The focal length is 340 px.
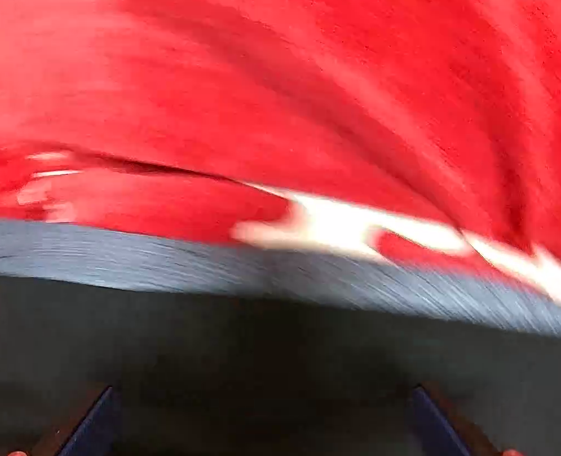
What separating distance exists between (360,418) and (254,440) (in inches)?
2.26

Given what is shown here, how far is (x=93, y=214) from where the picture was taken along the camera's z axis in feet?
0.72

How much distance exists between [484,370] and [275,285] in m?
0.14

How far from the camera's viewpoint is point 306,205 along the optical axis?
21.6 centimetres

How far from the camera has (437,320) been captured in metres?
0.18

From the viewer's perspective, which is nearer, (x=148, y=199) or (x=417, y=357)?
(x=417, y=357)

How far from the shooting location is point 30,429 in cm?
14.2

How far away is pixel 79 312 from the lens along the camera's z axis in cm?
18.3

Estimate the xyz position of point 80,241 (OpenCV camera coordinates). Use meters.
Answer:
(-0.139, 0.005, 0.208)

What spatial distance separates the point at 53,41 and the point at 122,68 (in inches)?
2.71

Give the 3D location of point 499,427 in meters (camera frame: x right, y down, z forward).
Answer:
(0.135, 0.111, 0.145)

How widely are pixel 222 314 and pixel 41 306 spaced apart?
0.13 metres

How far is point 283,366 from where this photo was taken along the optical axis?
0.17 meters

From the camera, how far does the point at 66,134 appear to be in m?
0.22

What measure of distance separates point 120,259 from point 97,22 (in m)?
0.15

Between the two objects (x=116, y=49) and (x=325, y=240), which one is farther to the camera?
(x=325, y=240)

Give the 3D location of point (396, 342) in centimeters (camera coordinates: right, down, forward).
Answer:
(6.6, 6.2, 17.5)

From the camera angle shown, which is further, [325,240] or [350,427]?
[325,240]

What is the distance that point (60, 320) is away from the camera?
180 millimetres

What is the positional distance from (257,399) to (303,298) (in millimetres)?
62

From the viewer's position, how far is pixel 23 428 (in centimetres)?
14.2
